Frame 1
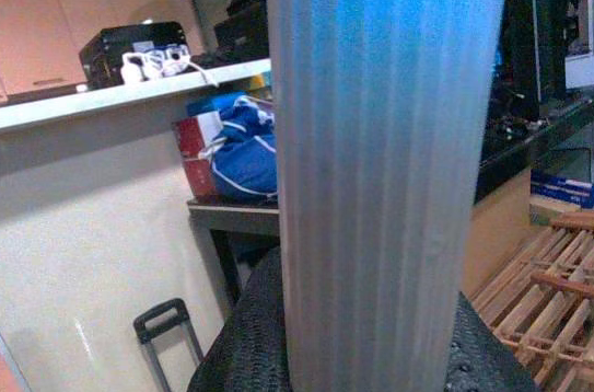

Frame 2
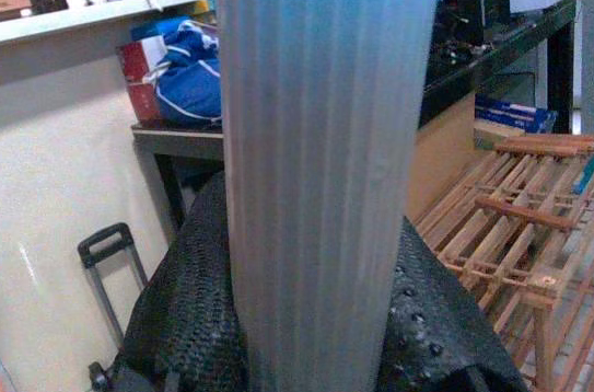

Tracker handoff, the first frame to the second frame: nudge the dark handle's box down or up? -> up
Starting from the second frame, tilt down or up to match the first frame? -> up
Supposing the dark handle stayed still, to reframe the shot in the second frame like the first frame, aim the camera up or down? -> up
